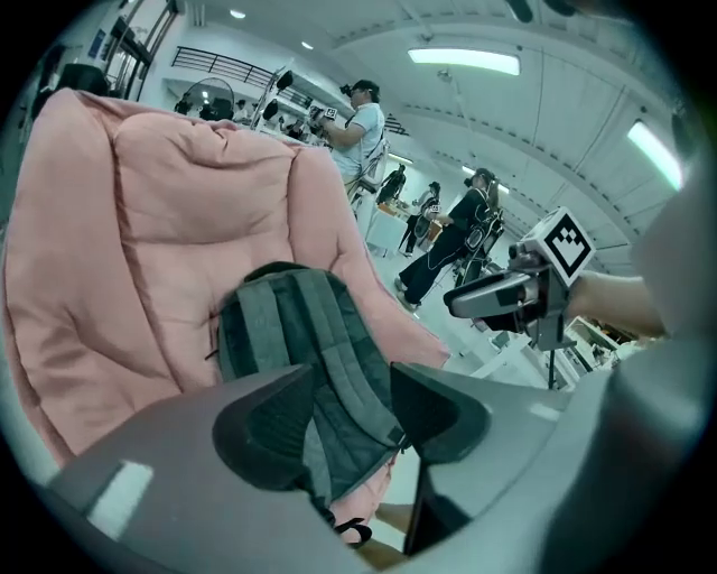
Q1. quick q: the point at (x=384, y=213) under 100 inches from the cam?
A1. yes

Q2. How far is the point at (x=383, y=247) beyond the point at (x=465, y=296) as seen from the camera (inches)? Just the number.
A2. 97.7

Q3. Which one is more distant from the lens: the point at (x=394, y=255) or the backpack at (x=297, y=338)?
A3. point at (x=394, y=255)

Q4. The point at (x=241, y=148) — depth (inches)? Just the number.
A4. 8.9

Q5. Give the depth of the point at (x=250, y=153) relative to the camera. Measure in inches. Just the number.
A5. 9.6

Q6. What is the depth value of the point at (x=307, y=173) (inches)? Just the number.
A6. 14.9

